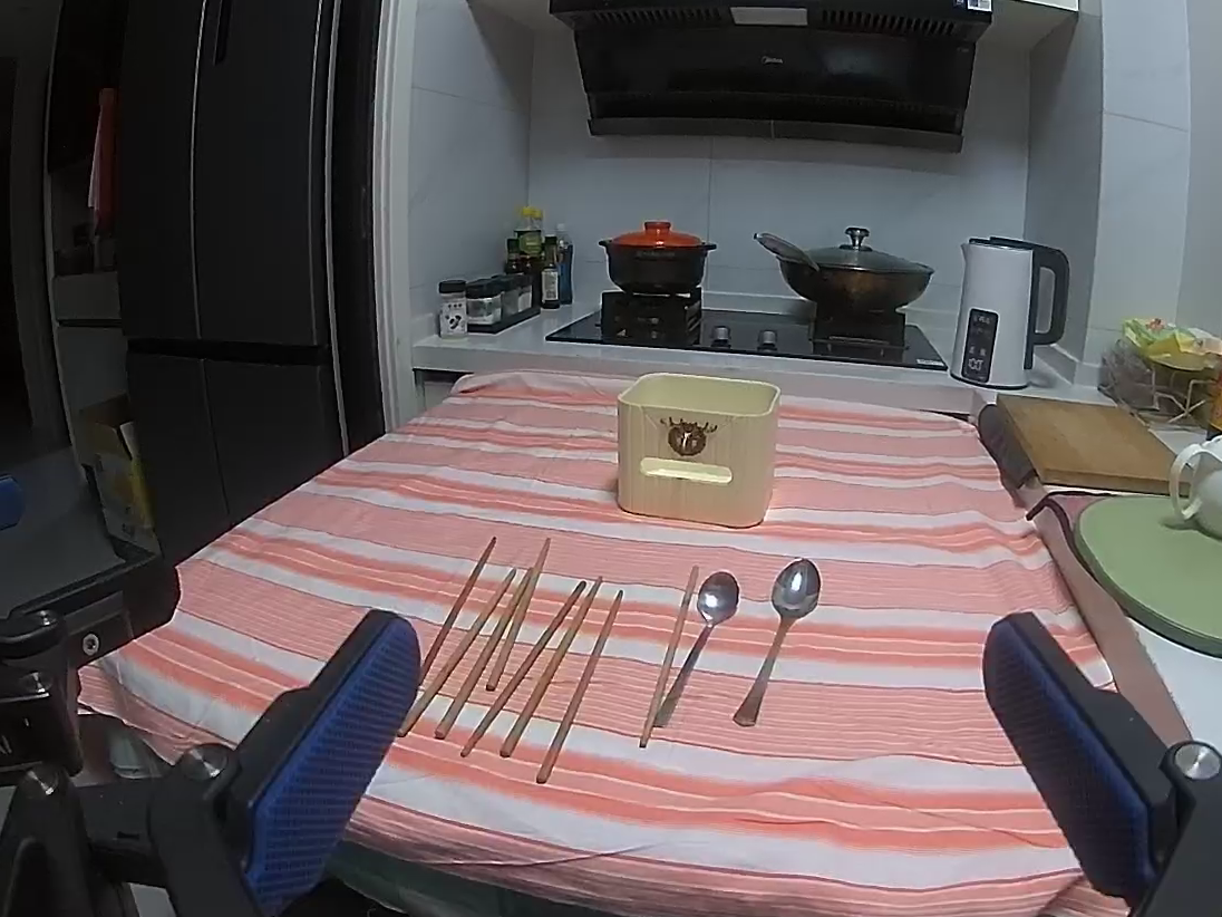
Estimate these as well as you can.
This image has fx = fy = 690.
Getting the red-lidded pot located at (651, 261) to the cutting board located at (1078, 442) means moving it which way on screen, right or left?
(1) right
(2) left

1

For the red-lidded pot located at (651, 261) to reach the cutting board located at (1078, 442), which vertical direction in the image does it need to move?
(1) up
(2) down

2

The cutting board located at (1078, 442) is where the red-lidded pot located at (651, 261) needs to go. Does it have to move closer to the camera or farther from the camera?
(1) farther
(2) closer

2

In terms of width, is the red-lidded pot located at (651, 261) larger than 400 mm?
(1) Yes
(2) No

2

